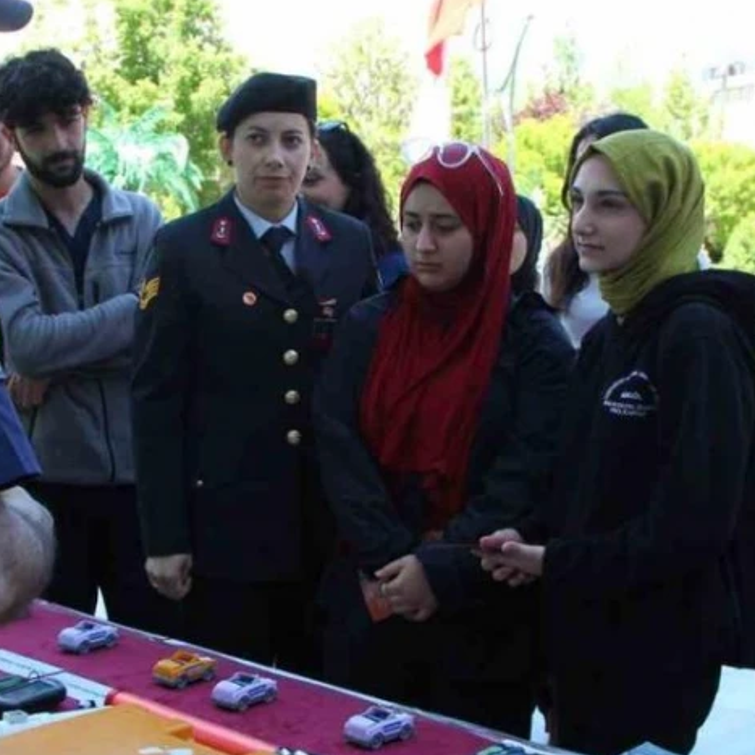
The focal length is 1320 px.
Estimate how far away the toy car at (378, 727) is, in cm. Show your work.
Edge pixels: (344, 738), (412, 715)
Actual size: about 9.9 cm
Apparent size = sqrt((412 - 344)^2 + (738 - 715)^2) = 72 px
Distance = focal length * actual size / apparent size = 1320 * 9.9 / 72 = 181.5 cm
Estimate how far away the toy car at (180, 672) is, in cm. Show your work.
Edge pixels: (151, 668), (216, 668)
Actual size: about 9.9 cm
Apparent size = 216 - 151 = 65 px
Distance = focal length * actual size / apparent size = 1320 * 9.9 / 65 = 201.0 cm
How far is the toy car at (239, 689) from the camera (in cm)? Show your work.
Edge pixels: (211, 702), (274, 680)
Actual size: about 9.7 cm
Apparent size = sqrt((274 - 211)^2 + (702 - 680)^2) = 67 px
Distance = focal length * actual size / apparent size = 1320 * 9.7 / 67 = 191.1 cm
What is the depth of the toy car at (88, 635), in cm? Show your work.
Edge pixels: (57, 643), (118, 629)
Actual size: about 10.5 cm
Apparent size = sqrt((118 - 57)^2 + (643 - 629)^2) = 63 px
Distance = focal length * actual size / apparent size = 1320 * 10.5 / 63 = 220.0 cm
